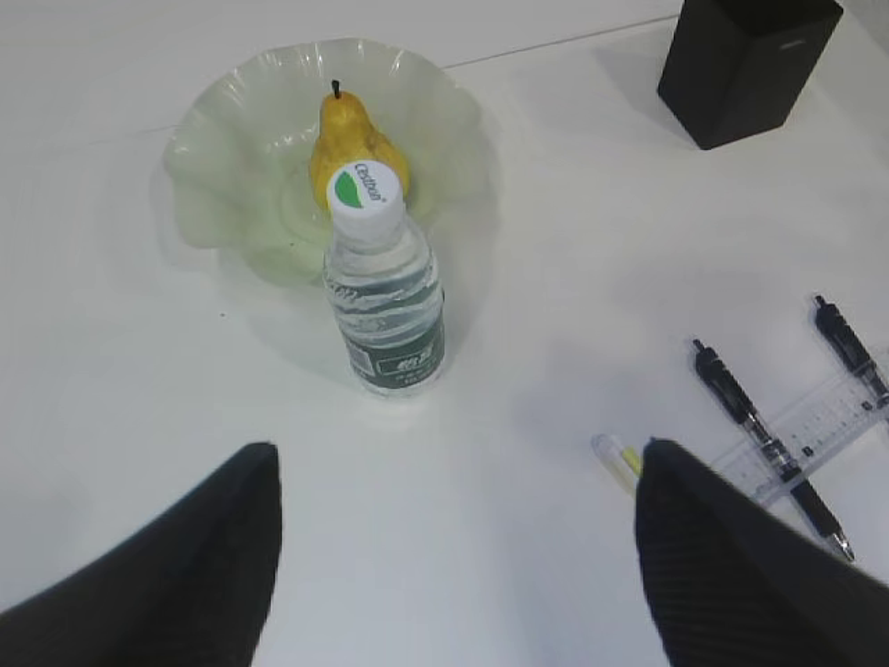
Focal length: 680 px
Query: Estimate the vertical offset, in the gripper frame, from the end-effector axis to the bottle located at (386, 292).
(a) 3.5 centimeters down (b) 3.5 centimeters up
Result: (a) 3.5 centimeters down
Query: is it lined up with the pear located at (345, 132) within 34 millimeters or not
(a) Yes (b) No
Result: (b) No
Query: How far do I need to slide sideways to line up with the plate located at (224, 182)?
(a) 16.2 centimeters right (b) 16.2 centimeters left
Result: (b) 16.2 centimeters left
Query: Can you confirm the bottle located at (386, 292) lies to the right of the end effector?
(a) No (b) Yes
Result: (a) No
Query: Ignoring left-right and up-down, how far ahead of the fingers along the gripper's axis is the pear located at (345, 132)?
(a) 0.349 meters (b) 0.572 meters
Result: (a) 0.349 meters
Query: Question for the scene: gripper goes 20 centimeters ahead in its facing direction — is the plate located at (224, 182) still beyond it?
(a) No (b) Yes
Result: (b) Yes
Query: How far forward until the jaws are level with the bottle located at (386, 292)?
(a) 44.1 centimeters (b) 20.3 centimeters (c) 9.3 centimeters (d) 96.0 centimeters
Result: (b) 20.3 centimeters
